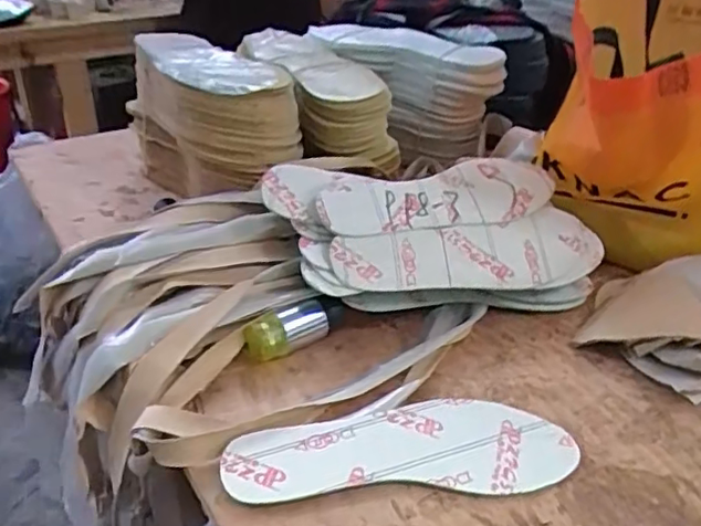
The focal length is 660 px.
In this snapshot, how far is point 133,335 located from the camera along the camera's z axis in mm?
478

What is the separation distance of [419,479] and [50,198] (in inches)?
19.71

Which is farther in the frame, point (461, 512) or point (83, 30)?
point (83, 30)

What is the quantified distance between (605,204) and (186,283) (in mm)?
386

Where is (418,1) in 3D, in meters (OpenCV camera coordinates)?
(0.097, -0.373, 0.943)

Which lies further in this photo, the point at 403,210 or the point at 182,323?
the point at 403,210

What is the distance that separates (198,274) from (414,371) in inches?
7.28

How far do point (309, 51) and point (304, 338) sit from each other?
41.2 cm

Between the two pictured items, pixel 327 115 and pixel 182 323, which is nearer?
pixel 182 323

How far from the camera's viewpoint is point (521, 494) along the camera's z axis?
407mm

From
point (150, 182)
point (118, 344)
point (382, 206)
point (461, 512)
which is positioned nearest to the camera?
point (461, 512)

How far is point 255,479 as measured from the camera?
1.318ft

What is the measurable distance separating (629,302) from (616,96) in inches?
6.68

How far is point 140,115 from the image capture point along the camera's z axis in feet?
2.393

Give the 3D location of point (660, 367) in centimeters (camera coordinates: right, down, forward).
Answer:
(23.5, 7.9, 50.0)

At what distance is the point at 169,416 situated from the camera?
0.439 metres

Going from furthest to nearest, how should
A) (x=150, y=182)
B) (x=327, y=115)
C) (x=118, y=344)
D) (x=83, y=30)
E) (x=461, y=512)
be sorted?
(x=83, y=30)
(x=150, y=182)
(x=327, y=115)
(x=118, y=344)
(x=461, y=512)

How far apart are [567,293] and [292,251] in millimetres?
243

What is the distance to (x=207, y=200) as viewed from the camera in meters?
0.605

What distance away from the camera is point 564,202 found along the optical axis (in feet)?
2.083

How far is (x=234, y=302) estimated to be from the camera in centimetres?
50.7

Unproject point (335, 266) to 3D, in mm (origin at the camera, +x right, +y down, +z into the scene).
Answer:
(-11, 3, 501)

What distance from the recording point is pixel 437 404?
1.508 feet
